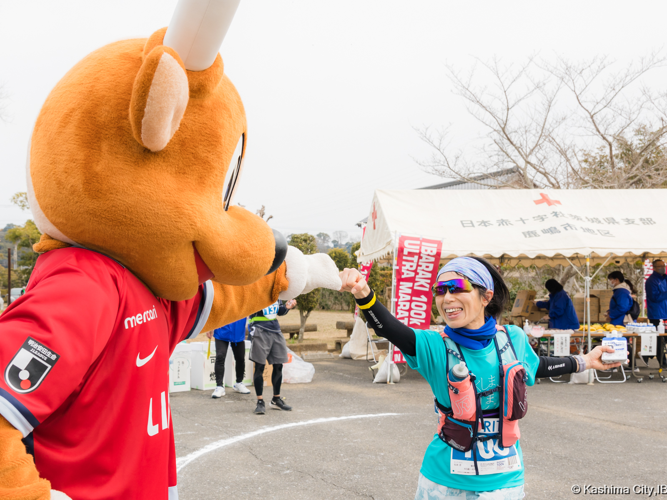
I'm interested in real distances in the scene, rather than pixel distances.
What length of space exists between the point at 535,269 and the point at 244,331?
46.4 ft

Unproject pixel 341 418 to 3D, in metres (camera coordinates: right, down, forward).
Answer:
(0.09, 2.05, 6.58)

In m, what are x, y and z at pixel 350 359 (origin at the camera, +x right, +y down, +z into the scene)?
(0.38, 2.39, 11.77)

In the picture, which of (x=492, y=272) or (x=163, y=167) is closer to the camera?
(x=163, y=167)

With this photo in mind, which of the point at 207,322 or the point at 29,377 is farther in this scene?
the point at 207,322

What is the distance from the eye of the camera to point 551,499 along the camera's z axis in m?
4.16

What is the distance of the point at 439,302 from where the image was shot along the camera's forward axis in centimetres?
252

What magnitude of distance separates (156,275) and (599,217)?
10170 mm

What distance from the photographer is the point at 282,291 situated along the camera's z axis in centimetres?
205

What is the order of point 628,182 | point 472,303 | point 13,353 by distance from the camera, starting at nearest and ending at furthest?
point 13,353 → point 472,303 → point 628,182

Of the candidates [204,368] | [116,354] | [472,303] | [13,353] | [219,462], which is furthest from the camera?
[204,368]

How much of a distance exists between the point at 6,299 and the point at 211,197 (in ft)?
75.4

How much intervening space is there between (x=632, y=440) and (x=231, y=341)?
490 centimetres

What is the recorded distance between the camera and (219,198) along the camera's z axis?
1598mm

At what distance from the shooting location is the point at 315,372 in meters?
9.93

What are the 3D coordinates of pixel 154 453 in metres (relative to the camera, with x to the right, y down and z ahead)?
(-0.52, 0.59, 1.56)

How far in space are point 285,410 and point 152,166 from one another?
594 centimetres

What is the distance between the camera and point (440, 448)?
7.74 feet

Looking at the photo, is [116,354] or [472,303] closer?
[116,354]

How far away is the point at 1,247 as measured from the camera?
43157 mm

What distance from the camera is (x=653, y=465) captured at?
4.99 meters

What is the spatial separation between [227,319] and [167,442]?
531mm

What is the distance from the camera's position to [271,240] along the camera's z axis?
174 centimetres
